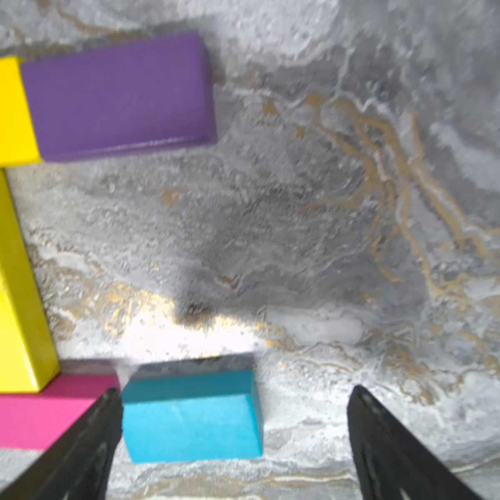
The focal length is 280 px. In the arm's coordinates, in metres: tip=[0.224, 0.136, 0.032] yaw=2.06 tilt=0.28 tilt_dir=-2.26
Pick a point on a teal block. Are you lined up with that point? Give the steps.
Teal block: at (191, 420)
Spot straight below the gripper: (246, 354)
Error right in the image ≈ -0.020 m
Error up in the image ≈ -0.019 m
Image right, in the arm's axes = (cos(yaw), sin(yaw)) = (cos(2.06), sin(2.06)) = (-0.470, 0.883)
Image up, in the arm's axes = (-sin(yaw), cos(yaw)) = (-0.883, -0.470)
Move = error right × image right + error up × image up = -0.020 × (-0.470, 0.883) + (-0.019) × (-0.883, -0.470) = (0.026, -0.009) m
Target = tip + move = (0.224, 0.136) + (0.026, -0.009) = (0.250, 0.127) m
Distance to move = √(0.026² + (-0.009)²) = 0.028 m
Lined up (within 0.02 m)? 0.028 ≥ 0.02, so no
